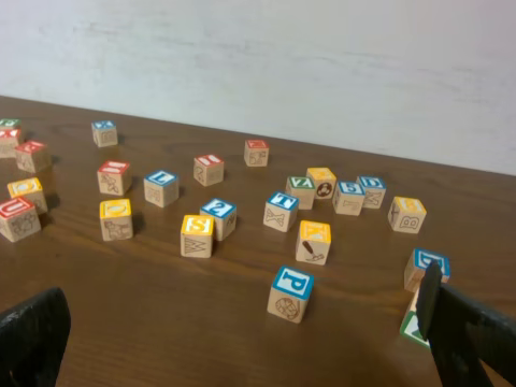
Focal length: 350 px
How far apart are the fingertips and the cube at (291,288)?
Roughly 19.9 centimeters.

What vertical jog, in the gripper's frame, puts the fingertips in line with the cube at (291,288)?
11.9 centimeters down.

